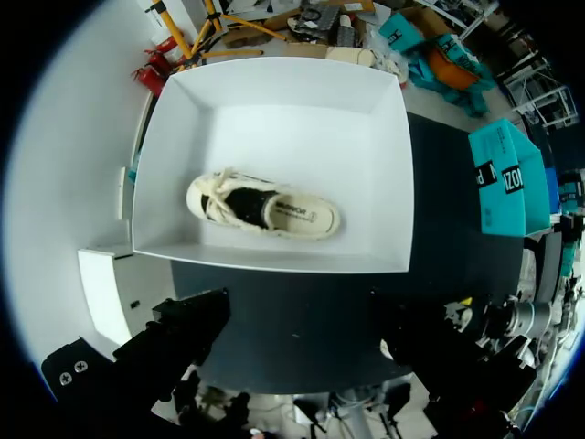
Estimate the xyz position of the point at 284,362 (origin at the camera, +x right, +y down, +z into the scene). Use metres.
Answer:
(-0.029, 0.303, 0.348)

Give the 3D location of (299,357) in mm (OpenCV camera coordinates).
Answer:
(3, 285, 348)

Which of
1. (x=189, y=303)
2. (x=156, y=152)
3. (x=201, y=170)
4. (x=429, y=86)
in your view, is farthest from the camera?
(x=429, y=86)

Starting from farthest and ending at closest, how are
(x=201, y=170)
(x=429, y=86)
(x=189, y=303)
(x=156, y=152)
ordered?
(x=429, y=86) > (x=201, y=170) > (x=156, y=152) > (x=189, y=303)

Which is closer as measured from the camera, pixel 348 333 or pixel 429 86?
pixel 348 333

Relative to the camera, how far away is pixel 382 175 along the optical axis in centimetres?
29.4

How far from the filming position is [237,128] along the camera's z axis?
1.111 ft

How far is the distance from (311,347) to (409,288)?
245 mm

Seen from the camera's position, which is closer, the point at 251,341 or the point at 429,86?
the point at 251,341

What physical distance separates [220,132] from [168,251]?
251 millimetres

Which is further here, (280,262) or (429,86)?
(429,86)

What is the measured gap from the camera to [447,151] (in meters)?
0.347

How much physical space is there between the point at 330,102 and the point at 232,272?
1.236 ft

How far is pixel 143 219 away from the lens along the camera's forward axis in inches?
8.62

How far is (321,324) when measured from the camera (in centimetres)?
34.7

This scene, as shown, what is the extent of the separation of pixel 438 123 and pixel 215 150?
0.534 metres

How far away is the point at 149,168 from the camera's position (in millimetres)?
220

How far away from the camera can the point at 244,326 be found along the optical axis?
34.5 cm

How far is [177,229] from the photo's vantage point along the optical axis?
32.3cm

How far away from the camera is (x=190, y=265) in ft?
1.119

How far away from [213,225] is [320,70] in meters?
0.328

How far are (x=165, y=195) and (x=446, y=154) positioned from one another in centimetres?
61.0

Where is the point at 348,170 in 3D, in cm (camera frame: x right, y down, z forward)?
(9.4, -10.1, 34.3)
